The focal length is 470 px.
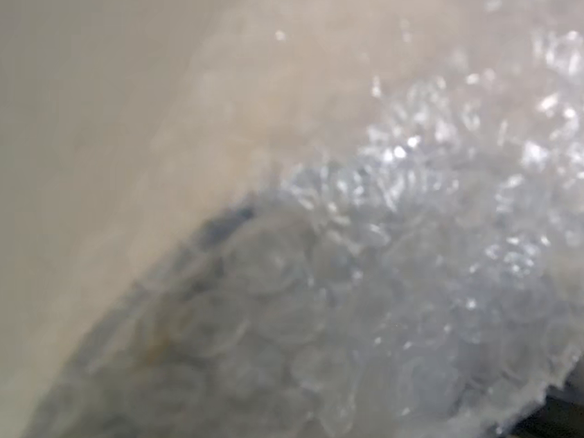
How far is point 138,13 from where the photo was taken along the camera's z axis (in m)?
0.109

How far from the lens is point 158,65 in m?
0.111

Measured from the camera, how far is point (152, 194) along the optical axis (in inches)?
4.42

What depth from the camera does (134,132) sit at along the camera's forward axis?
111 mm

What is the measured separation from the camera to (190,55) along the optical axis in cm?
11.2

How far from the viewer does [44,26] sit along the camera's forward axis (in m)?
0.106

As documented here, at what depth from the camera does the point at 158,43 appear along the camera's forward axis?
0.111 meters

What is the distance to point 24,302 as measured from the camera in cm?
10.9

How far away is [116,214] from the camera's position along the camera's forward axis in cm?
11.1
